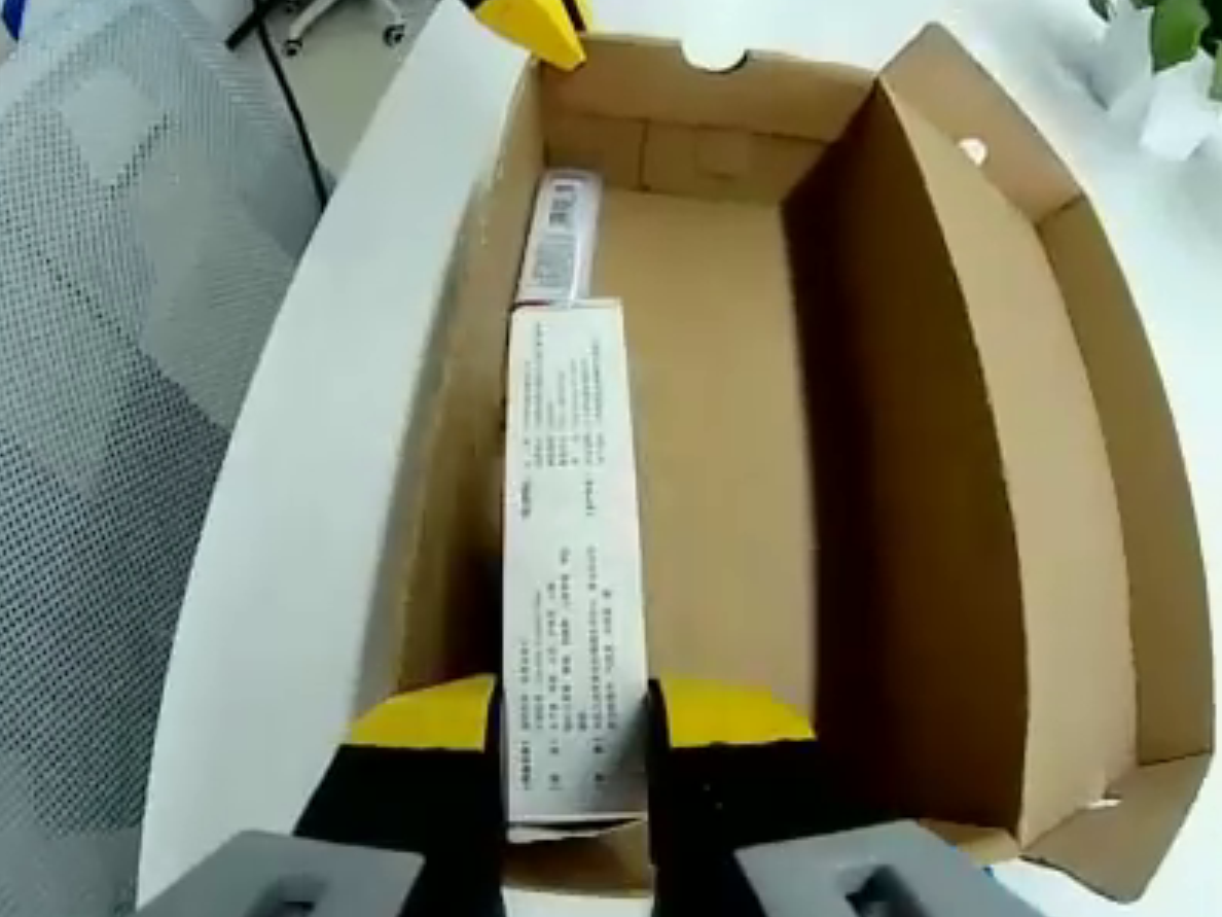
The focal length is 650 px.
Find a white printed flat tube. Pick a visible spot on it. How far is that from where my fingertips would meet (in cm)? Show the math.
Where the fingertips would meet: at (630, 662), depth ~ 12.8 cm
White printed flat tube: at (575, 594), depth ~ 11.9 cm
Ahead = object depth - fingertip depth = 11.9 - 12.8 = -0.9 cm
Right of the fingertips ~ -1.1 cm
Down from the fingertips ~ -1.8 cm
Total distance = sqrt(ahead**2 + right**2 + down**2) = sqrt((-0.9)**2 + (-1.1)**2 + (-1.8)**2) = 2.3 cm
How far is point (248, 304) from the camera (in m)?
0.291
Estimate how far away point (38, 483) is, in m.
0.190
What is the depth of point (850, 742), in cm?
18.8
